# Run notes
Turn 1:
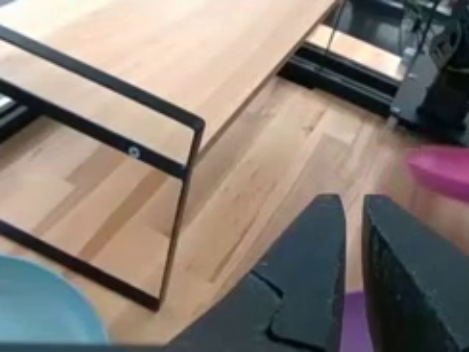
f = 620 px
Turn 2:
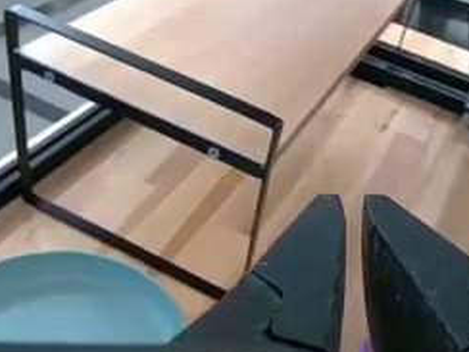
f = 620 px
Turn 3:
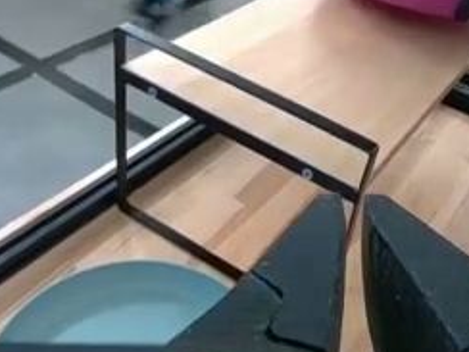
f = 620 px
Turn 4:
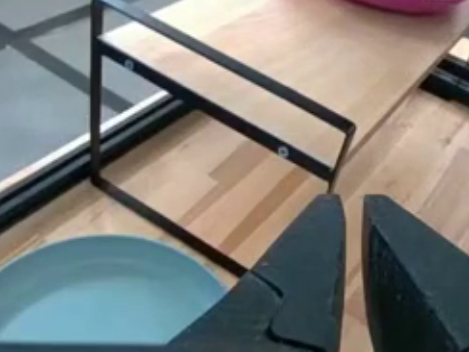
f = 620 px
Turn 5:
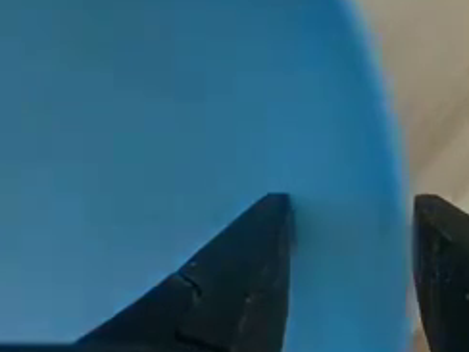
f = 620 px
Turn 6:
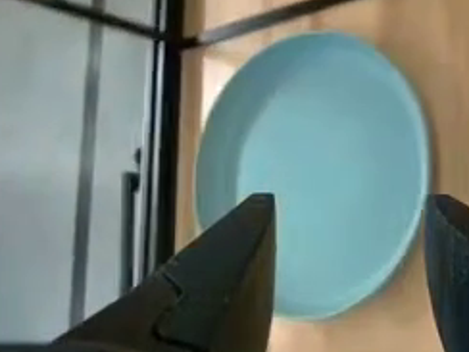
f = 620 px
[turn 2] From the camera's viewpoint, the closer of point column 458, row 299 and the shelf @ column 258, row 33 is point column 458, row 299.
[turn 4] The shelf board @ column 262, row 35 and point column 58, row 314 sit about 0.251 m from each other.
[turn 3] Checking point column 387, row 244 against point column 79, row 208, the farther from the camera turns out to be point column 79, row 208.
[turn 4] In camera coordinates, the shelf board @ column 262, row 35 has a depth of 0.489 m.
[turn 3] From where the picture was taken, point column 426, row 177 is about 0.634 m away.
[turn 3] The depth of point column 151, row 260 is 0.487 m.
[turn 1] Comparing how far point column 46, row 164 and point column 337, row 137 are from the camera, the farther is point column 337, row 137.
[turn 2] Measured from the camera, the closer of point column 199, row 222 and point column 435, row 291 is point column 435, row 291.
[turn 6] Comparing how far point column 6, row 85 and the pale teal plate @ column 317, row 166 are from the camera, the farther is point column 6, row 85.
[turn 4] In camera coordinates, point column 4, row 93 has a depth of 2.041 m.
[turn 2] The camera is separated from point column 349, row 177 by 0.619 m.
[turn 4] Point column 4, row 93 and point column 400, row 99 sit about 1.809 m from each other.
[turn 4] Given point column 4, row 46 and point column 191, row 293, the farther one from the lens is point column 4, row 46.
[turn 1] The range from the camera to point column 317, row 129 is 0.717 m.
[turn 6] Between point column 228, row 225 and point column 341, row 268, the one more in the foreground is point column 228, row 225.
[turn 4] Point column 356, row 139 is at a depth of 0.406 m.
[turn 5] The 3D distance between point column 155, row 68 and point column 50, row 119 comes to 0.020 m.
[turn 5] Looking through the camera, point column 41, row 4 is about 0.104 m away.
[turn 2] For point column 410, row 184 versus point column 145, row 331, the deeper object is point column 410, row 184.
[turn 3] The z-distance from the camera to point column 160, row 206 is 0.564 m.
